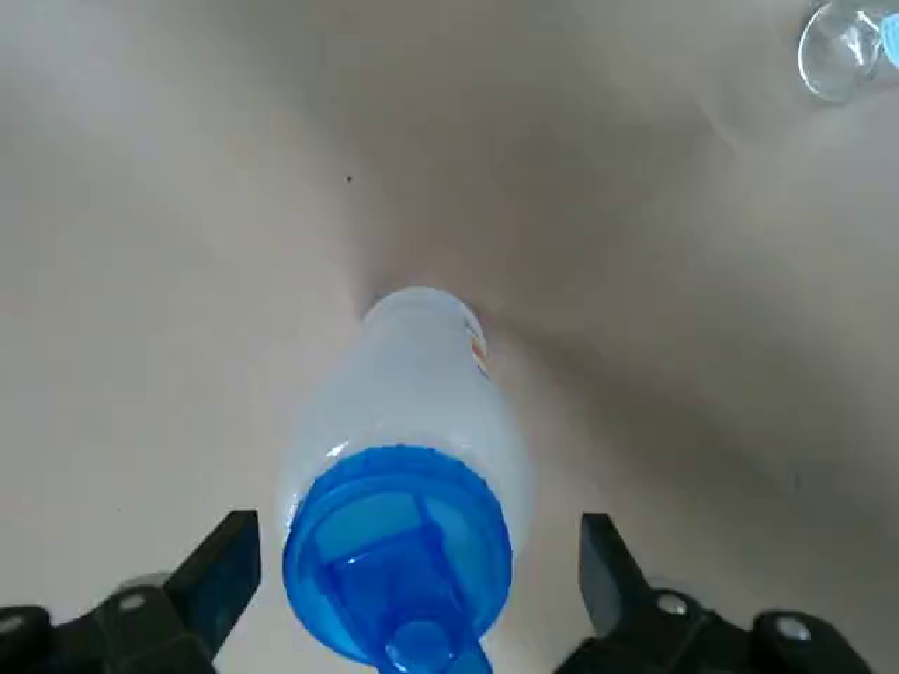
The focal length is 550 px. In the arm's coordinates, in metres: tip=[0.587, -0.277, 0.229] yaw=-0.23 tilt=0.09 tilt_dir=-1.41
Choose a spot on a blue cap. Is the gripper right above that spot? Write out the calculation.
Blue cap: pixel (396, 549)
Spot straight below the gripper: (423, 521)
Gap right in the picture ≈ -0.005 m
Gap up in the picture ≈ 0.005 m (as if seen from straight overhead; perspective puts the point's pixel below the landing spot)
Picture right, in the arm's axes = (cos(yaw), sin(yaw)) = (cos(-0.23), sin(-0.23)) = (0.974, -0.228)
Picture up, in the arm's axes = (-sin(yaw), cos(yaw)) = (0.228, 0.974)
Move = gap right × picture right + gap up × picture up = -0.005 × (0.974, -0.228) + 0.005 × (0.228, 0.974) = (-0.004, 0.006) m
Goal = tip + move = (0.587, -0.277) + (-0.004, 0.006) = (0.583, -0.271) m
Length of the move = √((-0.004)² + 0.006²) = 0.007 m
Lined up (within 0.02 m)? 0.007 < 0.02, so yes
